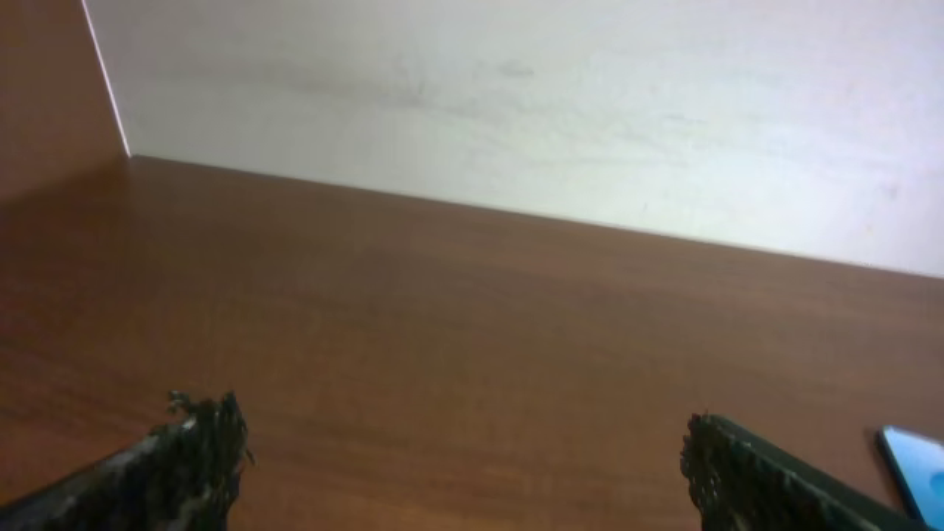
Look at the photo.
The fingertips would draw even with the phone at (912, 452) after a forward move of seventeen centimetres.
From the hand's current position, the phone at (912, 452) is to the right.
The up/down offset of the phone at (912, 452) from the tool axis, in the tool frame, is nineteen centimetres down.
